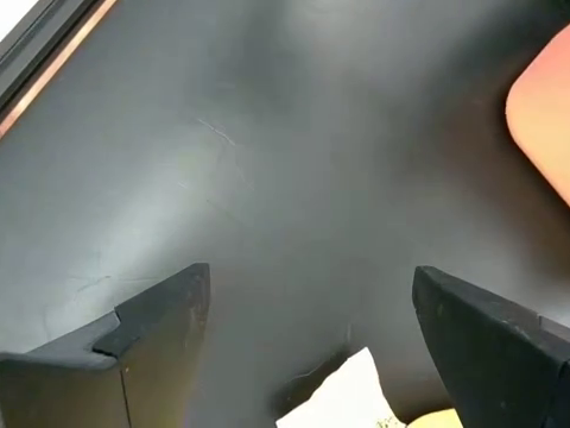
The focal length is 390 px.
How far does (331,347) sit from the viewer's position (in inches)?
10.88

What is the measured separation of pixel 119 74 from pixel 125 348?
250mm

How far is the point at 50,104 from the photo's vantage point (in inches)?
9.71

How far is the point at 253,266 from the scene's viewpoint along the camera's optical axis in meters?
0.269

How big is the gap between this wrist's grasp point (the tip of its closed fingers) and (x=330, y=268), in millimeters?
179

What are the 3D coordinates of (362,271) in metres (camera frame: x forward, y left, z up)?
(0.292, -0.059, -0.044)

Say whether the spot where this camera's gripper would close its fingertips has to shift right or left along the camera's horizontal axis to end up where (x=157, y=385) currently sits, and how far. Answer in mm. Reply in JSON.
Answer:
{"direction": "left", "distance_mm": 32}

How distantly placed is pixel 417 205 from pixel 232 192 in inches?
5.94

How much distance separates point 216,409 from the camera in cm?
24.8

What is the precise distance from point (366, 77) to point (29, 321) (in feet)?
0.976

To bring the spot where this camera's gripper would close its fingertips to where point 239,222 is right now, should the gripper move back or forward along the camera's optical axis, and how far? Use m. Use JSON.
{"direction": "forward", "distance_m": 0.161}

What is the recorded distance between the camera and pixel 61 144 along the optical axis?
0.804 feet

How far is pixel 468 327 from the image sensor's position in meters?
0.081

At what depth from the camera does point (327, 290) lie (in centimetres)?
28.2

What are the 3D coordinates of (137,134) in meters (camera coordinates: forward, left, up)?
(0.260, 0.101, 0.054)

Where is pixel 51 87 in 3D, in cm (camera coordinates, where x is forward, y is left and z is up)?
(24.8, 15.4, 8.3)

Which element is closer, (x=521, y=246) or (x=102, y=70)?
(x=102, y=70)

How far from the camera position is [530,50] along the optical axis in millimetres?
376

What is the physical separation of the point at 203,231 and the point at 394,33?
0.235 m

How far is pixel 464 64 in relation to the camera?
350mm

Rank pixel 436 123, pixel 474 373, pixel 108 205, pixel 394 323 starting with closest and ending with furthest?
1. pixel 474 373
2. pixel 108 205
3. pixel 394 323
4. pixel 436 123

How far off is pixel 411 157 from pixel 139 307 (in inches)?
11.26

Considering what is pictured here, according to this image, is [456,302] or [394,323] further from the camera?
[394,323]

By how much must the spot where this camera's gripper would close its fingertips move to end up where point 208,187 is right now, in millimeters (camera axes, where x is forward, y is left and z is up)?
(159, 61, 39)

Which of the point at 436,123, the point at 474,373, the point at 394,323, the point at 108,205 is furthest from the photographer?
the point at 436,123

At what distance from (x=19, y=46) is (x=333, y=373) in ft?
0.938

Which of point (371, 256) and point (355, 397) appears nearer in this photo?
point (355, 397)
